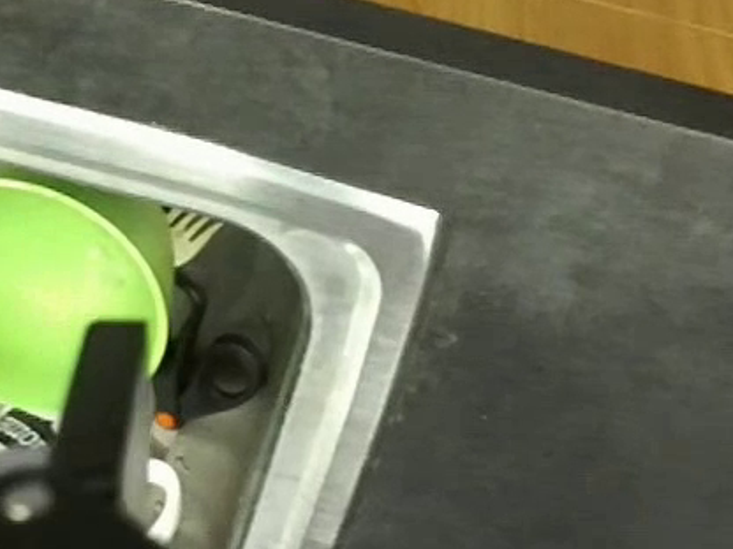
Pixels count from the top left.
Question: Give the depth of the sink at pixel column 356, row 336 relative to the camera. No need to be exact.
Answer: 55 cm.

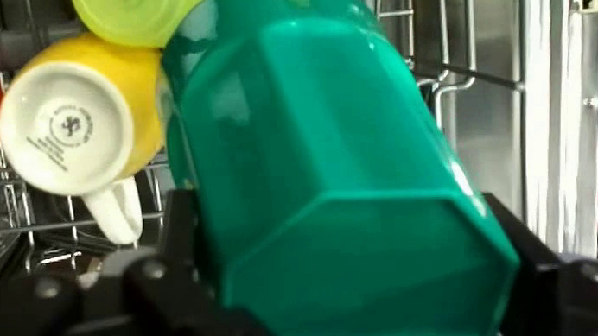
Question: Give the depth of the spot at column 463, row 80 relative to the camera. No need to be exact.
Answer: 49 cm.

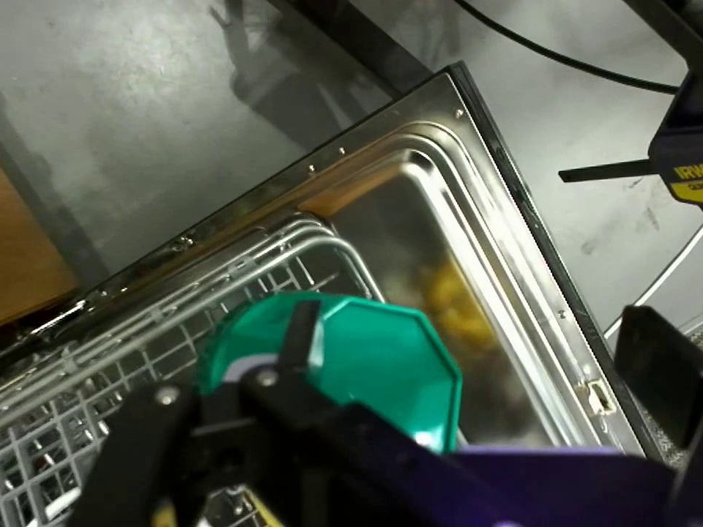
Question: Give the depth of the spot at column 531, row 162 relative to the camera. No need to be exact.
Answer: 103 cm.

